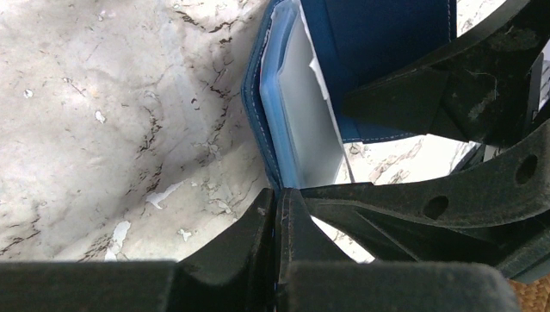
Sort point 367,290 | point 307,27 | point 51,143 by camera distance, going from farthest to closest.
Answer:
point 307,27
point 51,143
point 367,290

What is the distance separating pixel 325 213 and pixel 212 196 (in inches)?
2.30

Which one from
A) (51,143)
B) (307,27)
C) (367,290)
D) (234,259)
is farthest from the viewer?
(307,27)

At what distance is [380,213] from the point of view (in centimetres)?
14.5

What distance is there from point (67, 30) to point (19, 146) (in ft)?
0.14

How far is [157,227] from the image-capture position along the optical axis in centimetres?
17.3

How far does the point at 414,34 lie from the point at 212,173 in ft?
0.40

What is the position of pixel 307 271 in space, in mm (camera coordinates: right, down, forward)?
(3, 10, 33)

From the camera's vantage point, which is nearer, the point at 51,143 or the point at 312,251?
the point at 312,251

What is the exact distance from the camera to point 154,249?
0.574 feet

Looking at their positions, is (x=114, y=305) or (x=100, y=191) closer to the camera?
(x=114, y=305)

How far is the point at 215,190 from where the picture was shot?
190 mm

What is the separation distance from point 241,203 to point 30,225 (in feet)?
0.32

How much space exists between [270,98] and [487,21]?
99 millimetres

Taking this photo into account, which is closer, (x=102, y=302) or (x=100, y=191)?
(x=102, y=302)

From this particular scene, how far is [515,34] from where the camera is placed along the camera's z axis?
0.14 m

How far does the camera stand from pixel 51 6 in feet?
0.40

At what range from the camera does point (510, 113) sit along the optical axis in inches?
6.41

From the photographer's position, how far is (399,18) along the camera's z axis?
17.4 cm

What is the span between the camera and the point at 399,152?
1.028 ft

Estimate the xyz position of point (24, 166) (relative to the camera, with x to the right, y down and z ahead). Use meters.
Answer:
(-0.085, 0.004, 0.131)

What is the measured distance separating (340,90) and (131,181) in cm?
11.6

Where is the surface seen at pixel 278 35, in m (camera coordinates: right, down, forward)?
(0.002, -0.050, 0.154)
